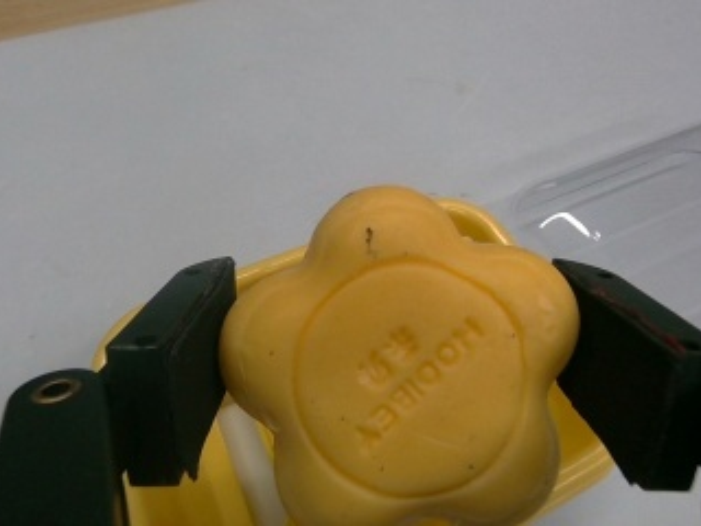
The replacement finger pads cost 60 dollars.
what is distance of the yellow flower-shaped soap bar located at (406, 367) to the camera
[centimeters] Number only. 6.6
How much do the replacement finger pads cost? The replacement finger pads cost 60 dollars.
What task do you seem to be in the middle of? I seem to be moving an item into or out of a yellow container.
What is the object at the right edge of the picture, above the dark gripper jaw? A clear plastic item
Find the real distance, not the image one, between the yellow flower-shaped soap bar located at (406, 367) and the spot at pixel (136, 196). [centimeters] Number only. 16.8
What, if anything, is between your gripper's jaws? My gripper is holding a yellow, flower-shaped soap.
